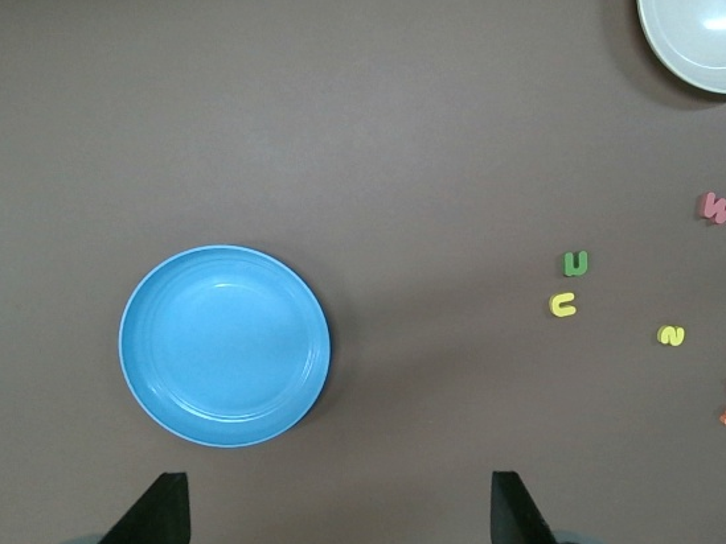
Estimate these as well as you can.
Does the spot at (348, 299) sit beyond the 50 in mark from the camera? Return a boolean.
Answer: false
Give the depth of the spot at (64, 127) relative to the camera. I need it in inches.
Answer: 19.0
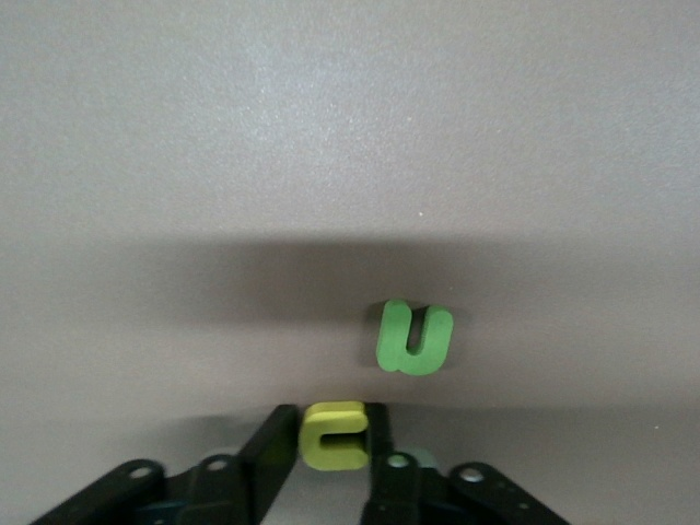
Does the spot at (96, 242) sit beyond the 10 in mark from the camera? Return a boolean.
Answer: false
Give the depth of the spot at (245, 193) relative to the camera. I need it in inches.
Answer: 5.5
